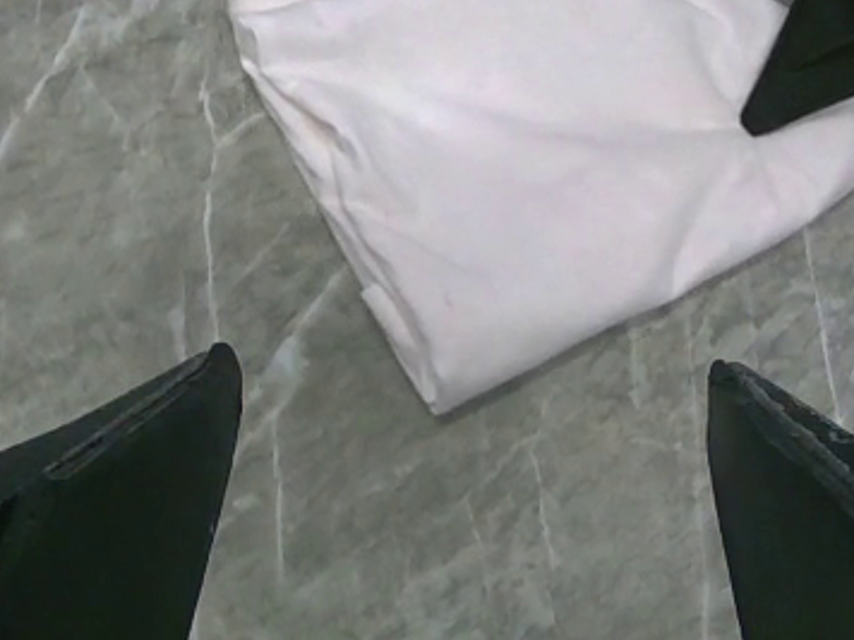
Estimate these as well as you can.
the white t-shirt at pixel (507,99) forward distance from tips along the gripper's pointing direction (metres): 0.236
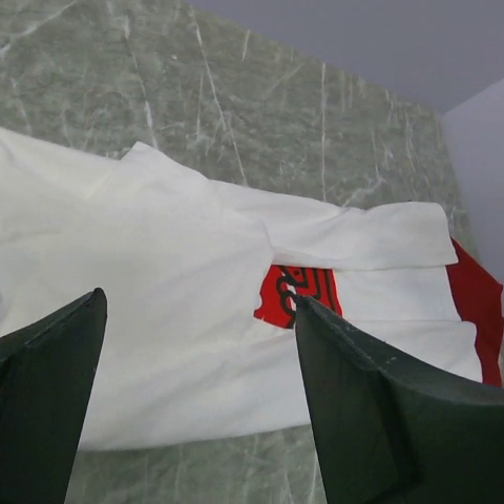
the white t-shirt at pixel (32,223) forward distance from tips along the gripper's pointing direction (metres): 0.151
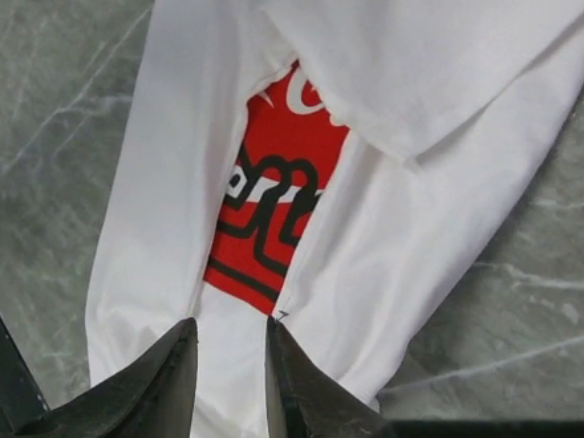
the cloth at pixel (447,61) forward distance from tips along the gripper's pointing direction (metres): 0.149
